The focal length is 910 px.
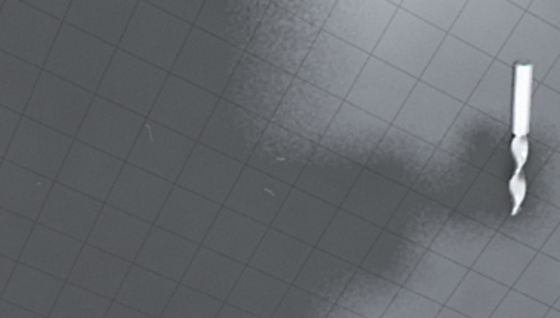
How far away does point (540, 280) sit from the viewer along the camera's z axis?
432mm

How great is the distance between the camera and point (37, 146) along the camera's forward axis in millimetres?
409

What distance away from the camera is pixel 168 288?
0.44 m

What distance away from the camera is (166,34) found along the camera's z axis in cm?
38.5

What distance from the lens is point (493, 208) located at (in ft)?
1.36
